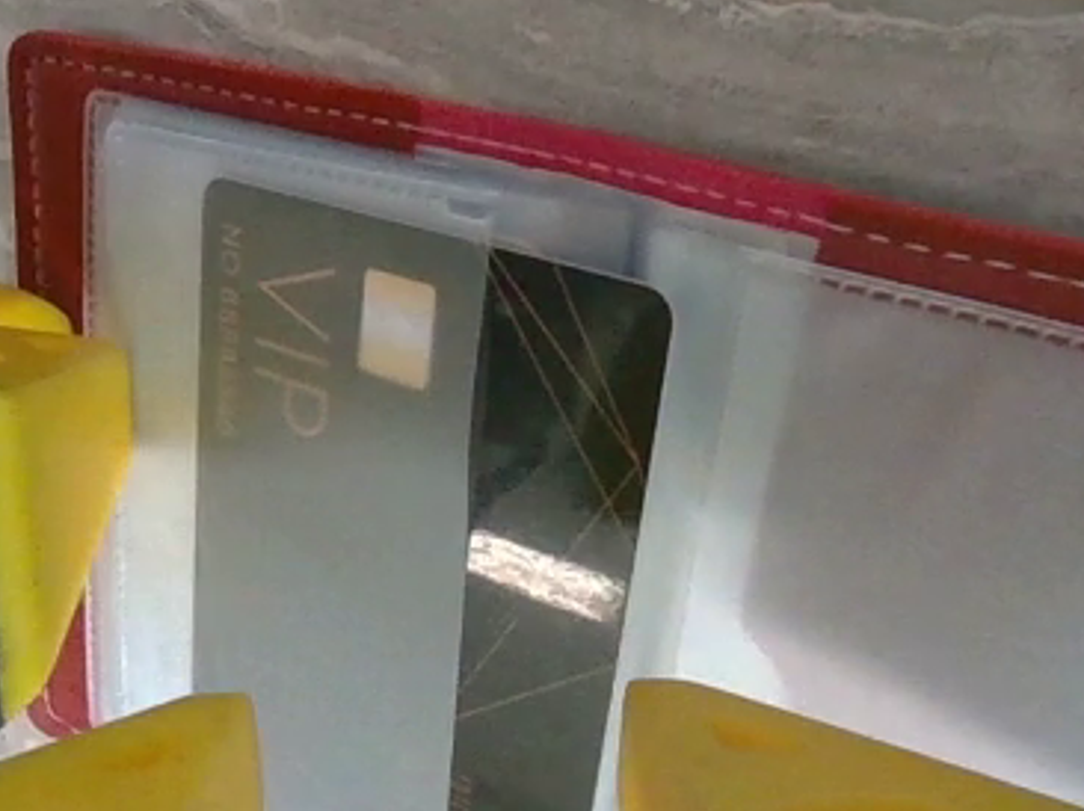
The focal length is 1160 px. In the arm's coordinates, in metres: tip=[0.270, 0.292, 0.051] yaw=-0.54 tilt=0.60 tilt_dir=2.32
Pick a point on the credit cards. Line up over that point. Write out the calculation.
Credit cards: pixel (368, 572)
Where the gripper would land: (584, 597)
Error right in the picture: about -0.025 m
Error up in the picture: about -0.005 m, after correcting for the viewing angle (in raw pixels, the point is above the landing spot)
Picture right, in the arm's axes = (cos(yaw), sin(yaw)) = (cos(-0.54), sin(-0.54)) = (0.858, -0.514)
Picture up, in the arm's axes = (-sin(yaw), cos(yaw)) = (0.514, 0.858)
Move = error right * picture right + error up * picture up = -0.025 * (0.858, -0.514) + (-0.005) * (0.514, 0.858) = (-0.024, 0.009) m
Goal = tip + move = (0.270, 0.292) + (-0.024, 0.009) = (0.246, 0.301) m
Length of the move = sqrt((-0.024)^2 + 0.009^2) = 0.026 m
Lined up to begin with (within 0.02 m)? 0.026 >= 0.02, so no
